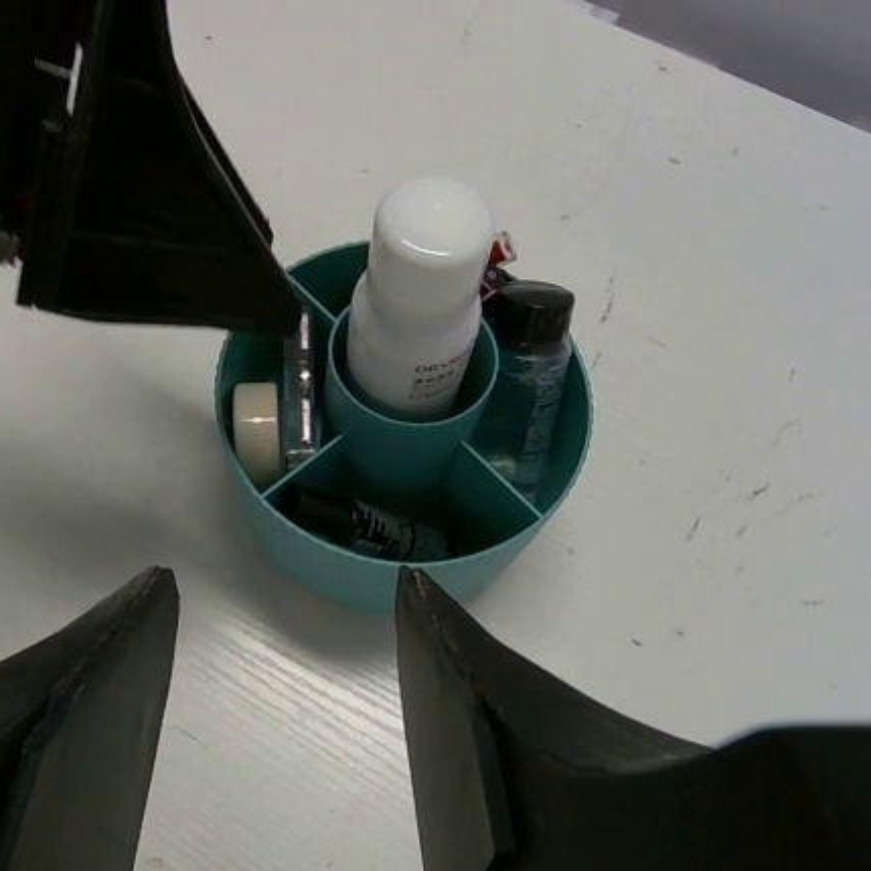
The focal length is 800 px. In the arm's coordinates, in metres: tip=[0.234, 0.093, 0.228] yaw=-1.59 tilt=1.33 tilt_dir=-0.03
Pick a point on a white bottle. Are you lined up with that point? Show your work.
White bottle: pixel (414, 308)
Where the gripper would land if it went straight down: (289, 748)
Error right in the image ~ 0.036 m
Error up in the image ~ 0.107 m
Image right, in the arm's axes = (cos(yaw), sin(yaw)) = (cos(-1.59), sin(-1.59)) = (-0.019, -1.000)
Image up, in the arm's axes = (-sin(yaw), cos(yaw)) = (1.000, -0.019)
Move = error right * image right + error up * image up = 0.036 * (-0.019, -1.000) + 0.107 * (1.000, -0.019) = (0.106, -0.038) m
New position = tip + move = (0.234, 0.093) + (0.106, -0.038) = (0.340, 0.055) m
Distance to move = sqrt(0.106**2 + (-0.038)**2) = 0.113 m
Lined up (within 0.02 m)? 0.113 >= 0.02, so no
